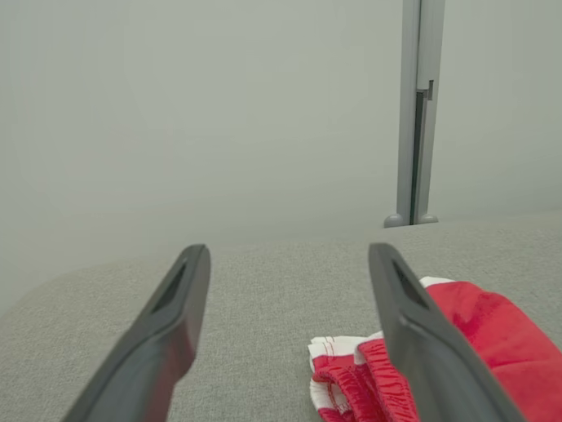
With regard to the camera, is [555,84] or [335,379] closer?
[335,379]

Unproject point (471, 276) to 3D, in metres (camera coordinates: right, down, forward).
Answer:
(0.183, 0.063, 0.372)

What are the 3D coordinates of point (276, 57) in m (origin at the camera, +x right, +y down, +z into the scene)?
(-0.007, -0.272, 0.717)

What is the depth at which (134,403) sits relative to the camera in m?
0.061

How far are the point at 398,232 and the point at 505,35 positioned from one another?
1.504 feet

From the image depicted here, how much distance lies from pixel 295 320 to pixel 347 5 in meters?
0.569

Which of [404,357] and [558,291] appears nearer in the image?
[404,357]

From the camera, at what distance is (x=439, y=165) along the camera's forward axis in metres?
0.786

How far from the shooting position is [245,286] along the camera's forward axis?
0.412 meters

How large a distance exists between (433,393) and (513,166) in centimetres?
85.4

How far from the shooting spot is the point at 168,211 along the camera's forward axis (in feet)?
2.736

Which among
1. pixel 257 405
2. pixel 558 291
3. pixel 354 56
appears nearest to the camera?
pixel 257 405

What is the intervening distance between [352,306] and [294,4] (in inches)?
21.59

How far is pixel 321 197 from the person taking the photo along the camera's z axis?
825mm

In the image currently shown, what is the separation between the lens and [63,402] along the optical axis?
29.8 cm

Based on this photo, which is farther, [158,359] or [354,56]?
[354,56]

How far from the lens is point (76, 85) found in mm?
733

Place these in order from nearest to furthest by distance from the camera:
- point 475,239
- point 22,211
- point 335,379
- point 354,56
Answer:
point 335,379 → point 475,239 → point 354,56 → point 22,211

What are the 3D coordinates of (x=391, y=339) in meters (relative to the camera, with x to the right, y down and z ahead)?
(0.023, 0.027, 0.082)

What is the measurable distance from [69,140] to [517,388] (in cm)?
81.1

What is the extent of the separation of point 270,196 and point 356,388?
0.614 m

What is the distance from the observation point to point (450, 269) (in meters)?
0.388

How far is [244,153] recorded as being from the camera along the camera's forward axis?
787 millimetres
